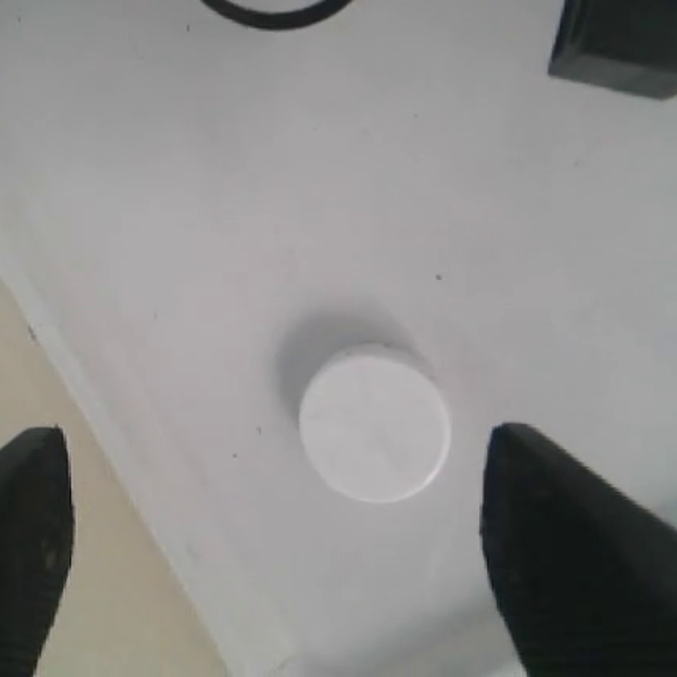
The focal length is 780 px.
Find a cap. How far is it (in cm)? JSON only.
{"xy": [377, 423], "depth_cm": 21.6}
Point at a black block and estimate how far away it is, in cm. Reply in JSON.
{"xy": [638, 13], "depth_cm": 10.9}
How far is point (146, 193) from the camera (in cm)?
23.9
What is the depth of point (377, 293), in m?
0.22
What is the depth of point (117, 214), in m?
0.24
